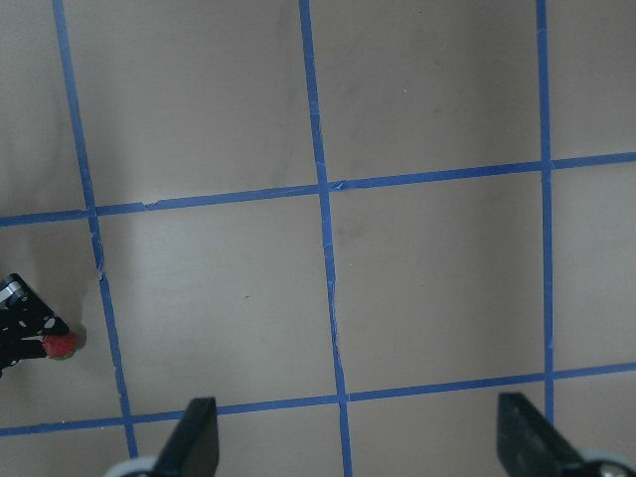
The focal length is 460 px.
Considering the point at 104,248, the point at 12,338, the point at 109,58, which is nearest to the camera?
the point at 12,338

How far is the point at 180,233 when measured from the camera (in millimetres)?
488

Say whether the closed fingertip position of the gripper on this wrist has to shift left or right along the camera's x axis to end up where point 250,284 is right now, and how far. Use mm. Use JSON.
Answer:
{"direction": "left", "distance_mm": 86}

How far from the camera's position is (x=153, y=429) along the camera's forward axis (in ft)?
1.721

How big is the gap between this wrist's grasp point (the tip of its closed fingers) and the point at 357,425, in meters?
0.403

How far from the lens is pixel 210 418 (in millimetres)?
136

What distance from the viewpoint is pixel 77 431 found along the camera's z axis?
0.523 m

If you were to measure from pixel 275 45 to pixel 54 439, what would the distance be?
499 mm

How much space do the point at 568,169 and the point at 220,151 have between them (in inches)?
14.39

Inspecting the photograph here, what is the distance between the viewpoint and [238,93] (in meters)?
0.466

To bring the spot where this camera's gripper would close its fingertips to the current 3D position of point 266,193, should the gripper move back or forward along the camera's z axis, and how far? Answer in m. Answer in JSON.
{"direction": "forward", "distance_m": 0.323}

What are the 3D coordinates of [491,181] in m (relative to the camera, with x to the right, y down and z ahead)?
(0.181, -0.062, 0.486)

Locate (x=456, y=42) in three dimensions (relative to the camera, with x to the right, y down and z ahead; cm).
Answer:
(13.7, -19.8, 46.2)

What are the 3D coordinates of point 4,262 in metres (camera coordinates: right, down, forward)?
(-0.335, 0.024, 0.488)

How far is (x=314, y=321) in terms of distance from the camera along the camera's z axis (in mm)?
508

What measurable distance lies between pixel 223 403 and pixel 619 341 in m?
0.454

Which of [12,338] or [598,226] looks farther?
[598,226]

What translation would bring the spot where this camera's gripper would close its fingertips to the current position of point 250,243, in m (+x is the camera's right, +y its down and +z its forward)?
(-0.085, -0.053, 0.331)

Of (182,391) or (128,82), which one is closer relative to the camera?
(128,82)

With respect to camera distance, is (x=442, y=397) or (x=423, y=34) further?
(x=442, y=397)

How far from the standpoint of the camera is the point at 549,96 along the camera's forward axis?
473mm

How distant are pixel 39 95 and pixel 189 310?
26.5 centimetres

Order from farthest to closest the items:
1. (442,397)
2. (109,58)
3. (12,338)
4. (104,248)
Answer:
(442,397)
(104,248)
(109,58)
(12,338)

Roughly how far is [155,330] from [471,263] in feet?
1.154

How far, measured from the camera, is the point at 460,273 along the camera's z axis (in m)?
0.502

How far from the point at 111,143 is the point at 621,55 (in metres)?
0.527

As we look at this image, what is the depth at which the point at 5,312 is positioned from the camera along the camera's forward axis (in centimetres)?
41.1
